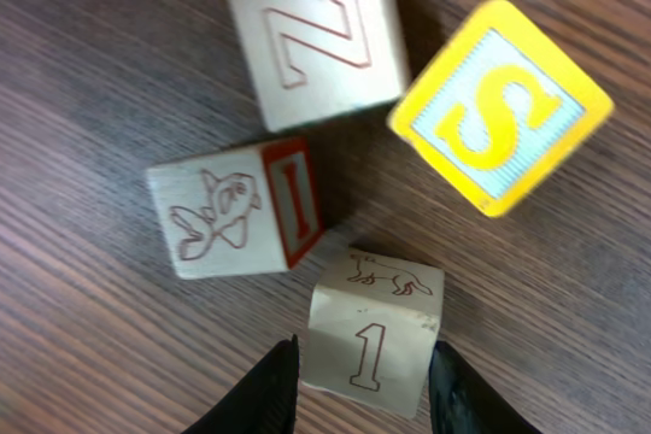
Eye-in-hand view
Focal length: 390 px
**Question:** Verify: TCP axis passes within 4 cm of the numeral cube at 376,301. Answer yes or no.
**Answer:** Yes

